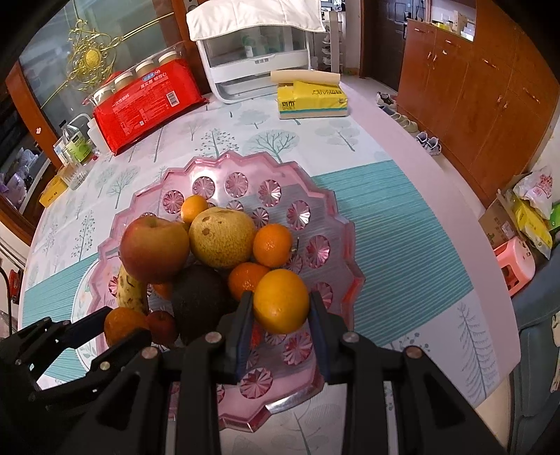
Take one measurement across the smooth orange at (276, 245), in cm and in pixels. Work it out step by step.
True span ~ 3.3 cm
Edge pixels: (253, 242), (291, 248)
Span in pixels = sqrt((291 - 253)**2 + (248 - 242)**2) = 38 px
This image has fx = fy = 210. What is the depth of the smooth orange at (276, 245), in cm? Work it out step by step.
Depth = focal length * true span / span in pixels = 210 * 3.3 / 38 = 18.2 cm
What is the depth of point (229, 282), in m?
0.181
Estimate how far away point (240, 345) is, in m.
0.077
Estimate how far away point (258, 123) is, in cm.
37.7
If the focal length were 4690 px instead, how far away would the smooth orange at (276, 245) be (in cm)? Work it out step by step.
Depth = focal length * true span / span in pixels = 4690 * 3.3 / 38 = 407.3 cm
